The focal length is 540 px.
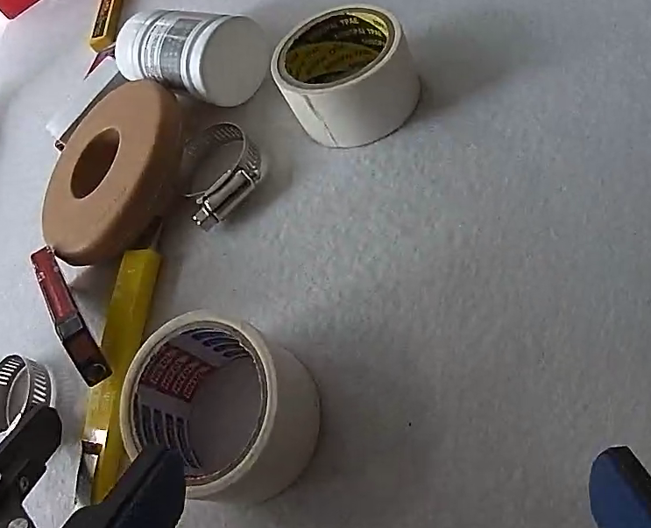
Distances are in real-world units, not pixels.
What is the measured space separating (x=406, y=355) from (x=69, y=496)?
137 mm

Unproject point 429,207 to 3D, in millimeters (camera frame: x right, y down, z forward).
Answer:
(33, -18, 171)

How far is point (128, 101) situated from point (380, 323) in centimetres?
14.6

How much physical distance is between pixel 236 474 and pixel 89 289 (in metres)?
0.12

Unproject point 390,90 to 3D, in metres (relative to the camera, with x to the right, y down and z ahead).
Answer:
(0.021, -0.059, 0.175)

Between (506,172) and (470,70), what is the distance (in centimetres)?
5.0

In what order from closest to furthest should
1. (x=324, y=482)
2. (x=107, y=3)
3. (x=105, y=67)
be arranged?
(x=324, y=482) < (x=105, y=67) < (x=107, y=3)

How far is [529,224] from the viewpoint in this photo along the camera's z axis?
0.512 feet

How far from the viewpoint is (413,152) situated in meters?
0.18

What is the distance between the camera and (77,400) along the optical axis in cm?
19.1

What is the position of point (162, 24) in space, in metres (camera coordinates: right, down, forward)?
(-0.073, -0.104, 0.212)

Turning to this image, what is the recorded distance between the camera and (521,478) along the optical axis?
126mm

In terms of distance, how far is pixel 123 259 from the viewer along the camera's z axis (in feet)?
0.65

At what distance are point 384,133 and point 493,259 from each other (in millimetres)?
63

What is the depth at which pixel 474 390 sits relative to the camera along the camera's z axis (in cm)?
14.1

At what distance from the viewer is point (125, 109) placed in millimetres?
214

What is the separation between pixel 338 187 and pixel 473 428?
3.69 inches

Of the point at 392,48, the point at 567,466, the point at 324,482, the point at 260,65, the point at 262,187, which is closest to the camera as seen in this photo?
the point at 567,466

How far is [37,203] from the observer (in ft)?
0.84

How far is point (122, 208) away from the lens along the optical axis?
19.0cm

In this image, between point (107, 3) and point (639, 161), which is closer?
point (639, 161)

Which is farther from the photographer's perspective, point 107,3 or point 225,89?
point 107,3

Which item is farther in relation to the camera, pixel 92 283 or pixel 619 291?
pixel 92 283
